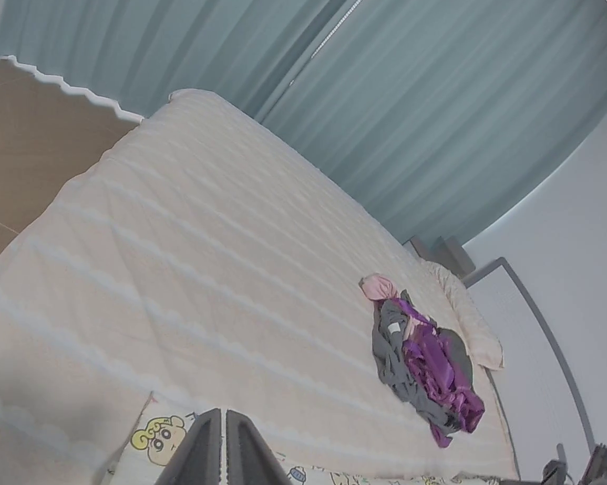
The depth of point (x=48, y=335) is 14.7 centimeters.
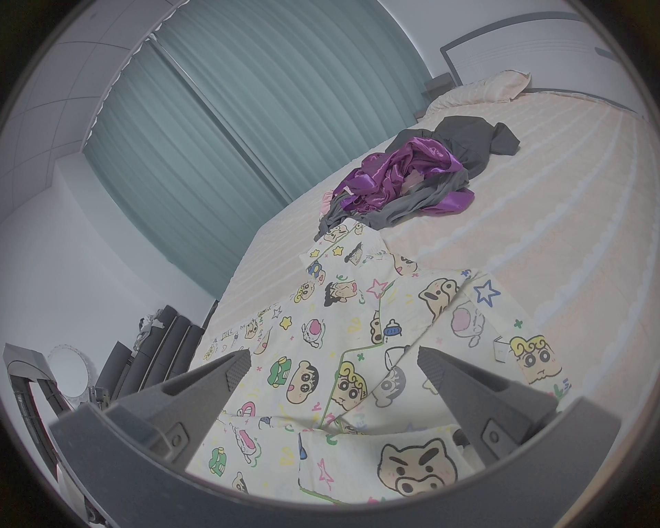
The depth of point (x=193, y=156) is 119.9 centimeters.
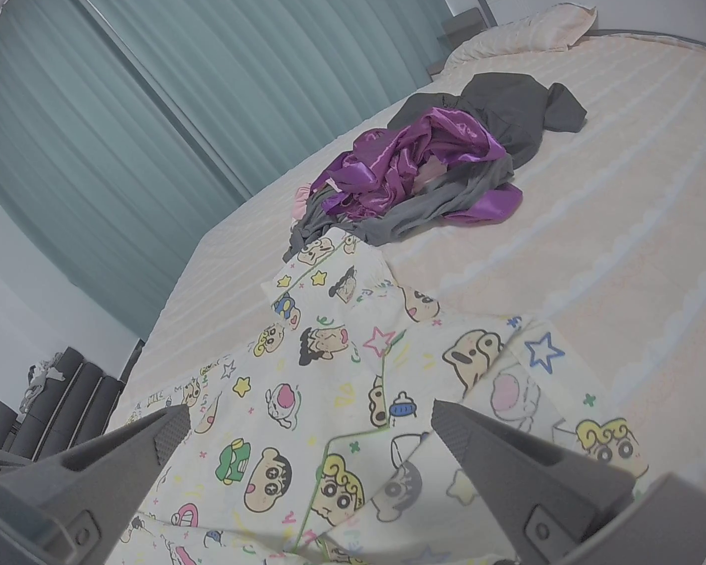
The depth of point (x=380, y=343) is 20.8 centimeters.
